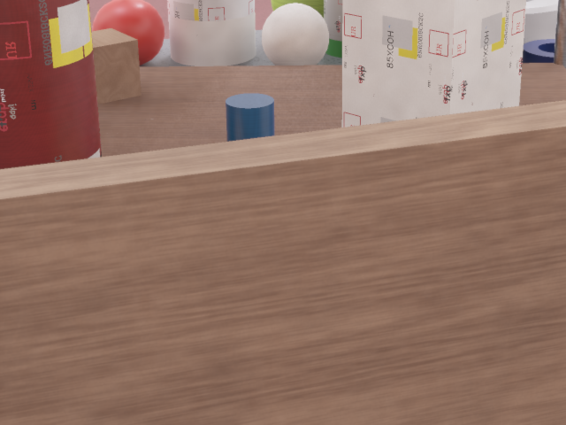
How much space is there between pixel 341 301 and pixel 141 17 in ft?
2.274

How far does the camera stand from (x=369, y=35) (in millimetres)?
625

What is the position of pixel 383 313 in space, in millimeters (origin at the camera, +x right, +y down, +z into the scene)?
(28, 28, 319)

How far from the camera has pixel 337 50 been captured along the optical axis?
3.323ft

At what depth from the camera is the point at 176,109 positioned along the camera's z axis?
2.737 feet

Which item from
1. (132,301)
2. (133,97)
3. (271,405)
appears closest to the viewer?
(132,301)

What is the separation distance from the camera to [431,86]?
1.992 ft

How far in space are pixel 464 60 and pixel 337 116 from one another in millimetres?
220

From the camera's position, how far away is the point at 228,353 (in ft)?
1.012

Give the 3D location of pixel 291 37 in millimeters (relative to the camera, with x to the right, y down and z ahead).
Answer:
(7, -142, 940)

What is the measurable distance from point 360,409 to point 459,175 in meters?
0.073

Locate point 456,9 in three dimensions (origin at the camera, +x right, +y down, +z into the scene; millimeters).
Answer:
(88, -103, 584)

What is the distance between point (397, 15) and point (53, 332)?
0.364 metres

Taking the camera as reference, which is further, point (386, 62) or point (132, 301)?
point (386, 62)

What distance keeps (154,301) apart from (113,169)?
0.035 meters

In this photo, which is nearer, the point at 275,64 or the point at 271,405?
the point at 271,405

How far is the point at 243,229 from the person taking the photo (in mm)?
296

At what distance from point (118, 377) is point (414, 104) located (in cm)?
35.2

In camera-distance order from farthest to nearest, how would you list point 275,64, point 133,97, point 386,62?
point 275,64 → point 133,97 → point 386,62

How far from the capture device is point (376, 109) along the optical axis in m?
0.638

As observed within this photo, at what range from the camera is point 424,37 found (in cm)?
60.1

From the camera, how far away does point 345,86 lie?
0.648 meters
